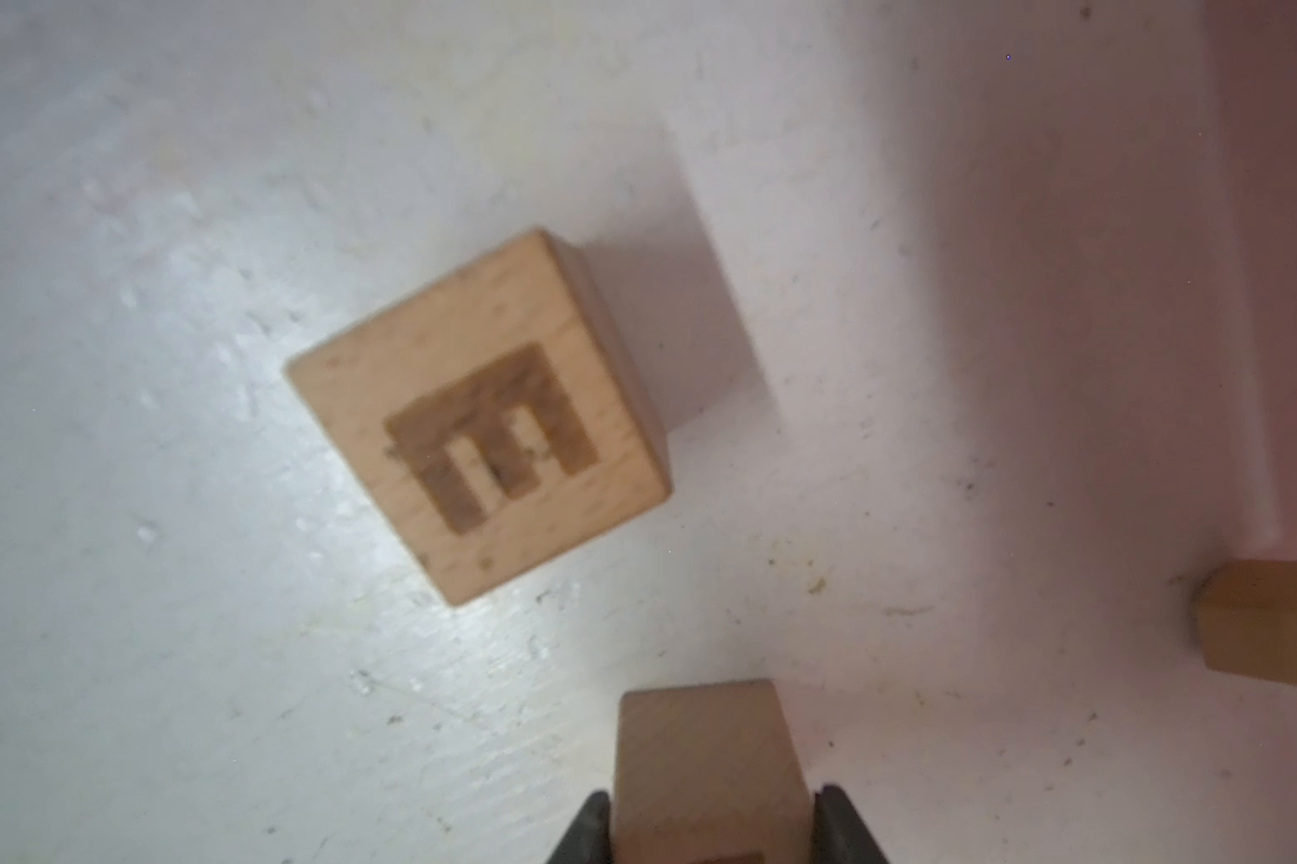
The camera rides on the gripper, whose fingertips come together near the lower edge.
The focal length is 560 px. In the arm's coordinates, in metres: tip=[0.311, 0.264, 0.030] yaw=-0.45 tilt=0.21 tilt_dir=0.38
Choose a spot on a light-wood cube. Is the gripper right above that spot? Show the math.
Light-wood cube: pixel (477, 402)
Spot straight below the gripper: (728, 820)
Offset right in the picture ≈ -0.029 m
Offset up in the picture ≈ 0.068 m
Picture right, in the arm's axes = (cos(yaw), sin(yaw)) = (cos(-0.45), sin(-0.45)) = (0.900, -0.435)
Picture up, in the arm's axes = (-sin(yaw), cos(yaw)) = (0.435, 0.900)
Move = offset right × picture right + offset up × picture up = -0.029 × (0.900, -0.435) + 0.068 × (0.435, 0.900) = (0.003, 0.074) m
New position = tip + move = (0.311, 0.264) + (0.003, 0.074) = (0.314, 0.338) m
Distance to move = √(0.003² + 0.074²) = 0.074 m
Lined up (within 0.02 m)? 0.074 ≥ 0.02, so no
